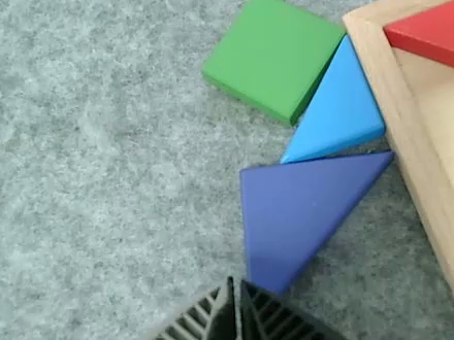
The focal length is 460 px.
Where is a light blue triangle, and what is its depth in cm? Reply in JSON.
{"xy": [343, 104], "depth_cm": 14.4}
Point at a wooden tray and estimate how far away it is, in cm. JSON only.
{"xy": [435, 217], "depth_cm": 13.2}
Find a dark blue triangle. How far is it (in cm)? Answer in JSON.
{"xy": [294, 212], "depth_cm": 13.8}
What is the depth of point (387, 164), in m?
0.140
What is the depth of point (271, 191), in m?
0.140
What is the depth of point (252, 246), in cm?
13.7
